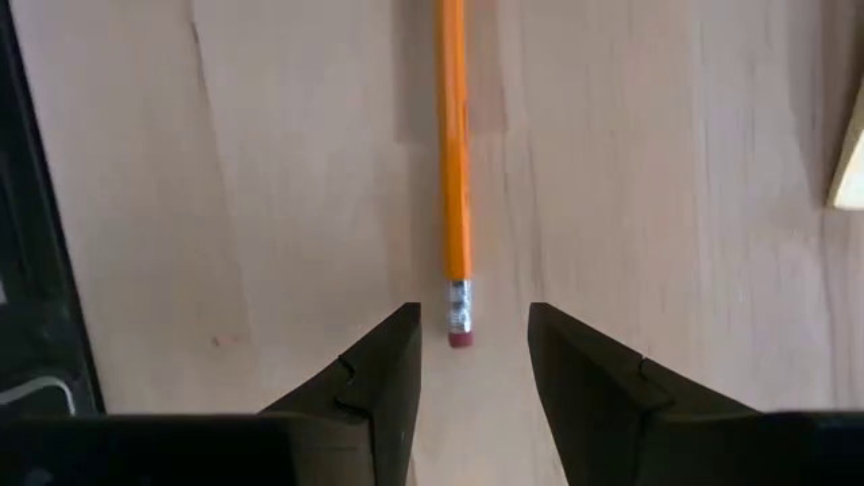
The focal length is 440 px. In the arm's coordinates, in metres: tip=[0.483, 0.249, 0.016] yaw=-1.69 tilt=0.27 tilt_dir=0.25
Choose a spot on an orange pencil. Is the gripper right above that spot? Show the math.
Orange pencil: at (451, 22)
Where the gripper would land: (482, 305)
Gap right in the picture: about -0.009 m
Gap up in the picture: about 0.073 m
Picture right, in the arm's axes = (cos(yaw), sin(yaw)) = (cos(-1.69), sin(-1.69)) = (-0.119, -0.993)
Picture up, in the arm's axes = (-sin(yaw), cos(yaw)) = (0.993, -0.119)
Move = gap right * picture right + gap up * picture up = -0.009 * (-0.119, -0.993) + 0.073 * (0.993, -0.119) = (0.074, 0.000) m
Target = tip + move = (0.483, 0.249) + (0.074, 0.000) = (0.557, 0.249) m
Distance to move = sqrt(0.074^2 + 0.000^2) = 0.074 m
Lined up (within 0.02 m)? 0.074 >= 0.02, so no
